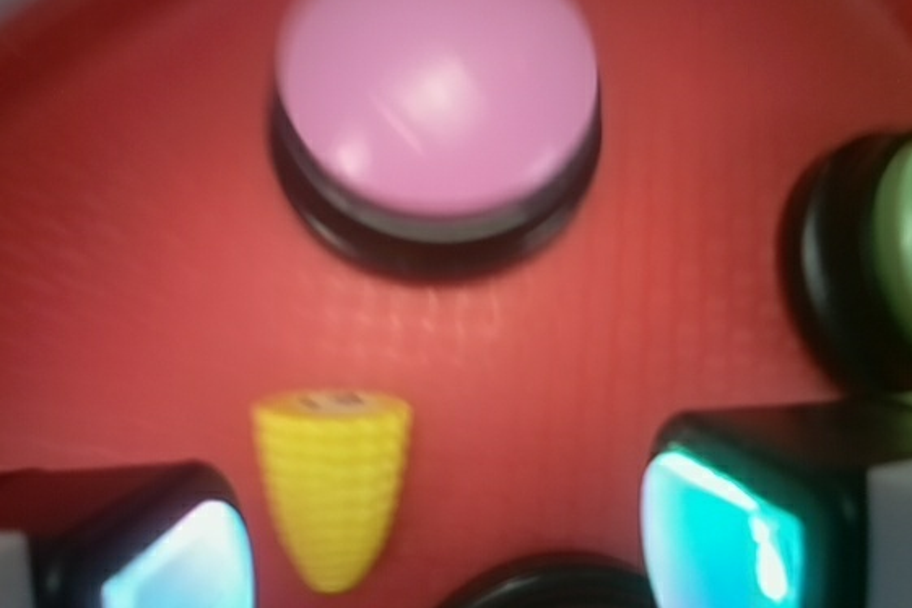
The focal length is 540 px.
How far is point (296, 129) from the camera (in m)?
0.11
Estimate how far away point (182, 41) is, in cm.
14.8
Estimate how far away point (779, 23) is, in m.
0.17
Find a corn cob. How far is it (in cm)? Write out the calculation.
Position in the image: (334, 482)
Edges: (265, 491), (400, 491)
Span in the image = 400 - 265 = 135 px
True span: about 2.9 cm
Distance = focal length * true span / span in the image = 540 * 2.9 / 135 = 11.6 cm
